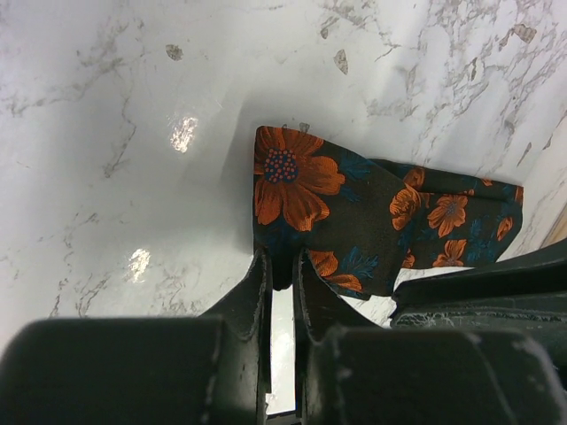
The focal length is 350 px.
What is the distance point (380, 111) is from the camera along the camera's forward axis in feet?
0.592

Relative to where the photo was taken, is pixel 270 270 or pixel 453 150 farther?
pixel 453 150

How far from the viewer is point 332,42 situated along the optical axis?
0.492 feet

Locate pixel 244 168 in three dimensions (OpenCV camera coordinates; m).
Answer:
(-0.019, -0.020, 0.152)

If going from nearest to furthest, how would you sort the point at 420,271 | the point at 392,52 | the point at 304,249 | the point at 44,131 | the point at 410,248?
the point at 44,131 → the point at 304,249 → the point at 392,52 → the point at 410,248 → the point at 420,271

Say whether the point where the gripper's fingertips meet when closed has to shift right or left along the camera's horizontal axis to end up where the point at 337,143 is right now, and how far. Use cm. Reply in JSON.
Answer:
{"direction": "right", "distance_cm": 2.6}

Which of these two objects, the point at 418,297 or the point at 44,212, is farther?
the point at 418,297

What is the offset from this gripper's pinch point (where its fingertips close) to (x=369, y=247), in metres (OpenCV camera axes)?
(0.038, -0.004, 0.005)

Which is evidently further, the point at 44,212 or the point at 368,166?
the point at 368,166

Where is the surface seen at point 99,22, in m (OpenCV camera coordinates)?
(-0.058, -0.059, 0.105)

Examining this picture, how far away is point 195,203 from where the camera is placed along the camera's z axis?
14.6 centimetres

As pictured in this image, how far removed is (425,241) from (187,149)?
164 mm

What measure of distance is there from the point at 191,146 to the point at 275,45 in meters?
0.052

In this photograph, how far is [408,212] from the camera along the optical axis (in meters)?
0.165

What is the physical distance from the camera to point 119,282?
0.143 metres

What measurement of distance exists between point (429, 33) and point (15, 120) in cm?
18.3

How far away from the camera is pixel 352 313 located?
0.269 ft

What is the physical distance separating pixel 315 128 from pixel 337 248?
0.189ft

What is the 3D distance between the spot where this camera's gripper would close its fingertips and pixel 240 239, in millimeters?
28

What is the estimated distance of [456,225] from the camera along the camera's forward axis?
0.236 meters

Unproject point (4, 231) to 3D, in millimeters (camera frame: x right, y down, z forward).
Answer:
(-94, 6, 114)

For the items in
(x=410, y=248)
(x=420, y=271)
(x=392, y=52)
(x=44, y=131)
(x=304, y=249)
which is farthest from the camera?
(x=420, y=271)

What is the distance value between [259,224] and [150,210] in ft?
0.144

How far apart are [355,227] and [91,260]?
106mm

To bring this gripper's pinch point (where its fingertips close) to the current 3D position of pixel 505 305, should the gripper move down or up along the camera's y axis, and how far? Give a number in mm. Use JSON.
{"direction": "down", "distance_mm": 20}

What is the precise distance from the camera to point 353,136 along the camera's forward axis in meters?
0.178

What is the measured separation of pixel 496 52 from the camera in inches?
8.34
